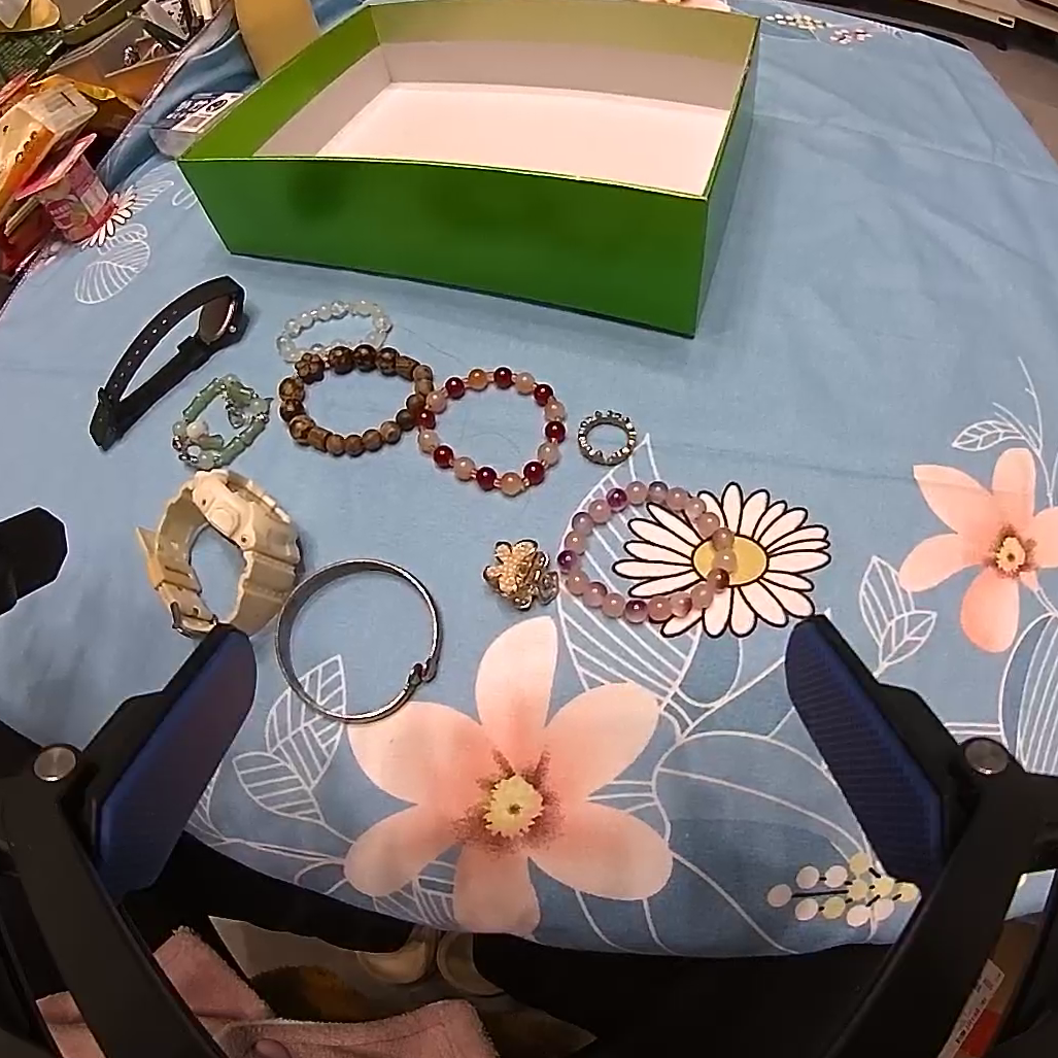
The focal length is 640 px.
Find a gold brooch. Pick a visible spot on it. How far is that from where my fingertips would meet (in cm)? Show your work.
Where the fingertips would meet: at (530, 618), depth ~ 12.9 cm
Gold brooch: at (520, 575), depth ~ 20.5 cm
Forward = object depth - fingertip depth = 20.5 - 12.9 = 7.6 cm
Right of the fingertips ~ -0.3 cm
Down from the fingertips ~ 0.6 cm
Total distance = sqrt(forward**2 + right**2 + down**2) = sqrt(7.6**2 + (-0.3)**2 + 0.6**2) = 7.6 cm
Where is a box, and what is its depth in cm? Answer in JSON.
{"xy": [520, 147], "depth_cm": 35.1}
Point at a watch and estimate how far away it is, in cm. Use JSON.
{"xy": [216, 301], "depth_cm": 29.8}
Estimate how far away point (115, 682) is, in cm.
21.1
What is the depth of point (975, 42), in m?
1.315
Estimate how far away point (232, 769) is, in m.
0.190
